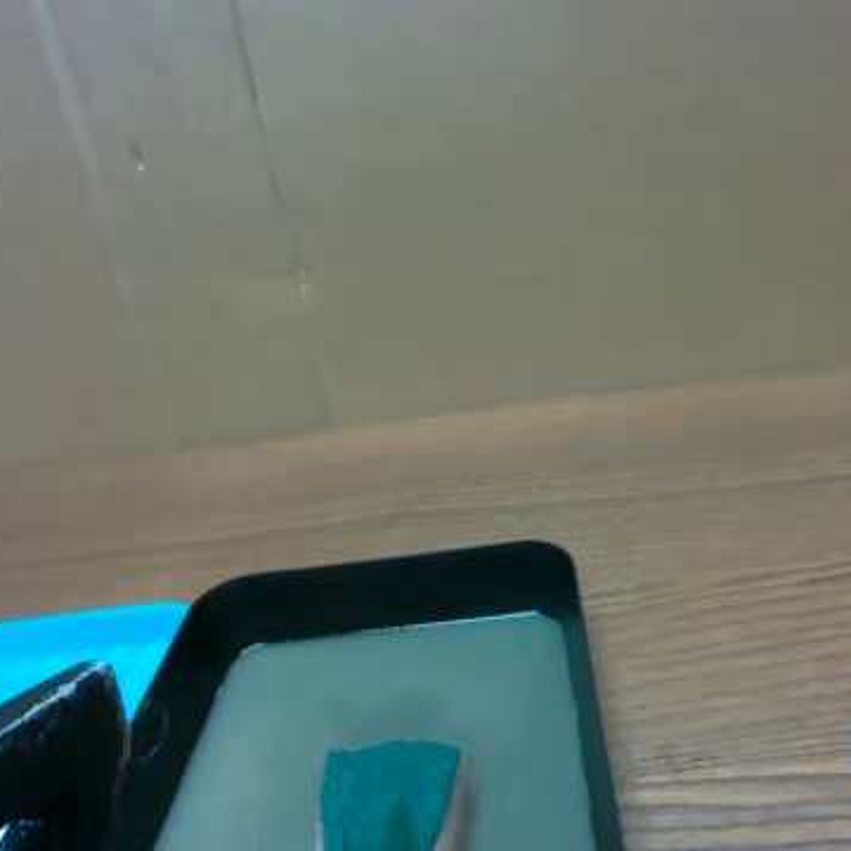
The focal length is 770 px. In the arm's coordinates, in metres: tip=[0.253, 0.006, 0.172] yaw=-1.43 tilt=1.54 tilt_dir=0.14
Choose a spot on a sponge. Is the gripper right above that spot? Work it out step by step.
Sponge: at (388, 793)
Where the gripper would land: below the image
Error right in the image ≈ -0.058 m
Error up in the image ≈ 0.112 m
Image right, in the arm's axes = (cos(yaw), sin(yaw)) = (cos(-1.43), sin(-1.43)) = (0.140, -0.990)
Image up, in the arm's axes = (-sin(yaw), cos(yaw)) = (0.990, 0.140)
Move = error right · image right + error up · image up = -0.058 · (0.140, -0.990) + 0.112 · (0.990, 0.140) = (0.103, 0.073) m
Target = tip + move = (0.253, 0.006) + (0.103, 0.073) = (0.356, 0.079) m
Distance to move = √(0.103² + 0.073²) = 0.126 m
Lined up (within 0.02 m)? 0.126 ≥ 0.02, so no
